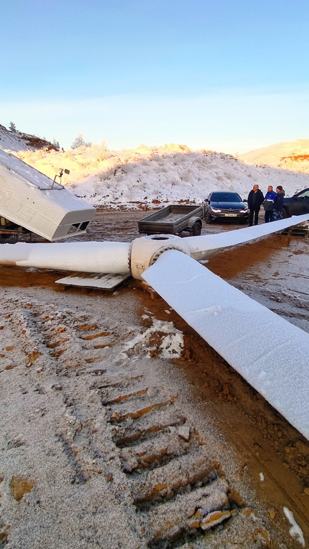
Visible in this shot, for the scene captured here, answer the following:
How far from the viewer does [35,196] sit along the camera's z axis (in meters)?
6.72

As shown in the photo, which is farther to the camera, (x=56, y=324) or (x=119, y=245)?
(x=119, y=245)

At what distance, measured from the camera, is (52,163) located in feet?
80.9

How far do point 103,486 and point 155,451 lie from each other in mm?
393

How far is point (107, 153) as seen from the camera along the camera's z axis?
2784 cm

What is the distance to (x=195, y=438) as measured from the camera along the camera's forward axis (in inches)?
86.7

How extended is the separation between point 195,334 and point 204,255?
2.21 m

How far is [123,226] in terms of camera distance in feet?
38.6

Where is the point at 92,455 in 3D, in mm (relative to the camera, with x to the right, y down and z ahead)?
(-394, 1149, 2043)

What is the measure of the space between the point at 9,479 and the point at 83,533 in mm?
576

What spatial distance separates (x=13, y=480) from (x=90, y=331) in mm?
1876

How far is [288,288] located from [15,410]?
4.54 meters

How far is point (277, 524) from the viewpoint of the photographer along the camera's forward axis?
66.5 inches

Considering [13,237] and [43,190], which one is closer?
[43,190]

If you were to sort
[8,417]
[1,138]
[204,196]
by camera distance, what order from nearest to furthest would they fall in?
[8,417], [204,196], [1,138]

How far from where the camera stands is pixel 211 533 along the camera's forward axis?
1.64 metres

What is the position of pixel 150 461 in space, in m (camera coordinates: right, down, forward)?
(-0.03, 1.19, 2.04)

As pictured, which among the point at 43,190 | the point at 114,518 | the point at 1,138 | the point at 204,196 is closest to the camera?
the point at 114,518

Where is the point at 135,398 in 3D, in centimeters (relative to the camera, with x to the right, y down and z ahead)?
(-15, 100, 256)

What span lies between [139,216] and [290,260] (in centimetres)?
917

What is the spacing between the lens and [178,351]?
3.28m

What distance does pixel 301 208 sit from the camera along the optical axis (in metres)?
11.3

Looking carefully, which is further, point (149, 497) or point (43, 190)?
point (43, 190)
